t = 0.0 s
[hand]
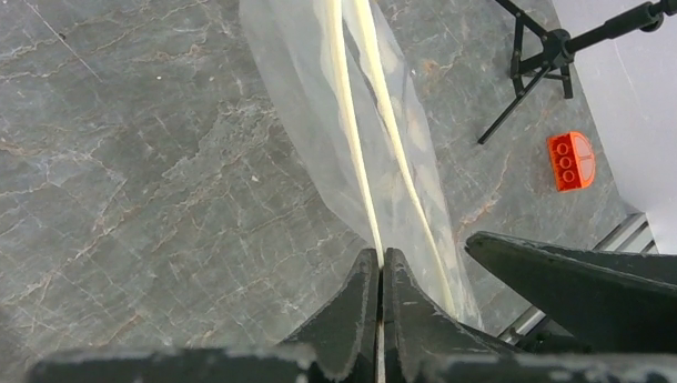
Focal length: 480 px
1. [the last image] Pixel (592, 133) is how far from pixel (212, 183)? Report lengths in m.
around 0.488 metres
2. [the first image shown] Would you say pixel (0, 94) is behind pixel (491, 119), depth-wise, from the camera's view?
no
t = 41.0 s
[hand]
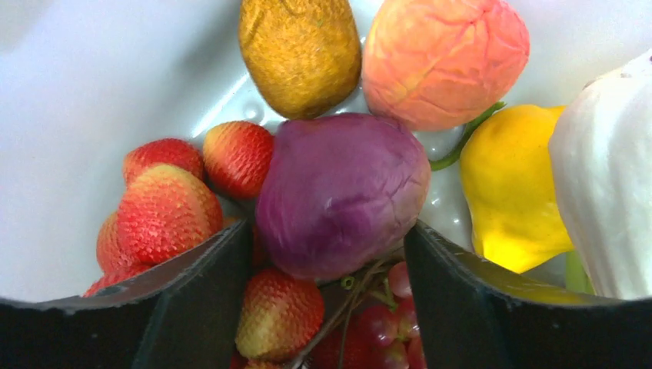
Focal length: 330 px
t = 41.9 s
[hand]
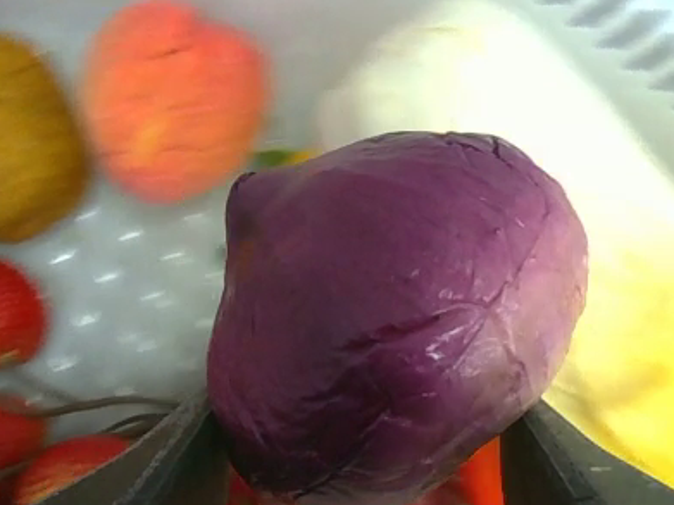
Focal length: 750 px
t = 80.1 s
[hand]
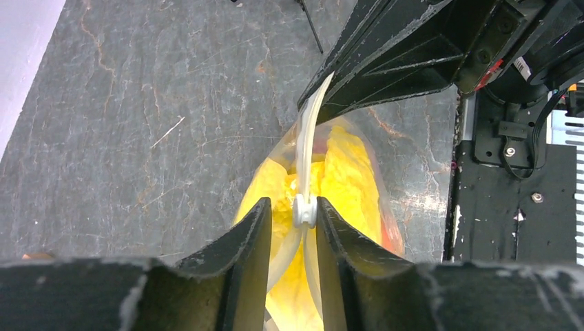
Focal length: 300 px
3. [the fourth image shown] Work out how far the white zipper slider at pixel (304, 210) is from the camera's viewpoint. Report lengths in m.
around 0.131 metres
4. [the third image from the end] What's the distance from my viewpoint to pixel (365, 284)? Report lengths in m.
around 0.165 metres
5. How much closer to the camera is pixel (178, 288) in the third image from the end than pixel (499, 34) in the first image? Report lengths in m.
0.441 metres
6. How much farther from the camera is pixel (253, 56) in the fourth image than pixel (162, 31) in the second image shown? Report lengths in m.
0.304 metres
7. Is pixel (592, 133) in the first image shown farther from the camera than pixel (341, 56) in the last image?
yes
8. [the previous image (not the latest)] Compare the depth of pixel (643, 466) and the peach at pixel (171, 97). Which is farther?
the peach at pixel (171, 97)
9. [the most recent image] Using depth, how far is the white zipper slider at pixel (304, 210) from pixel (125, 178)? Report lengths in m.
around 0.401 metres
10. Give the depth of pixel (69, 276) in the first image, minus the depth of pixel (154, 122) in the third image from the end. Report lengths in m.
0.121 metres
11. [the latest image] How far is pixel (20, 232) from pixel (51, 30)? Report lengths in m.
around 0.373 metres
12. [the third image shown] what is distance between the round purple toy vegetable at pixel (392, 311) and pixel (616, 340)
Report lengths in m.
around 0.112 metres
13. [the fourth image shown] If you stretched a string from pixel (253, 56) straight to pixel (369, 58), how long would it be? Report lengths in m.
around 0.349 metres
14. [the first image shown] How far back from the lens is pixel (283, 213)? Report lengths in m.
around 0.355 metres
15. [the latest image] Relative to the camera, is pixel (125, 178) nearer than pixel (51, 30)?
yes
